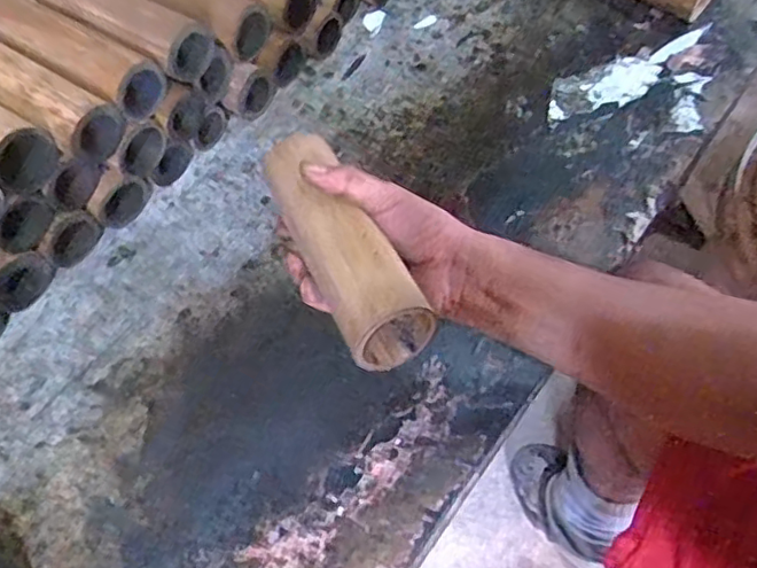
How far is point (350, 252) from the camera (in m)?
0.418
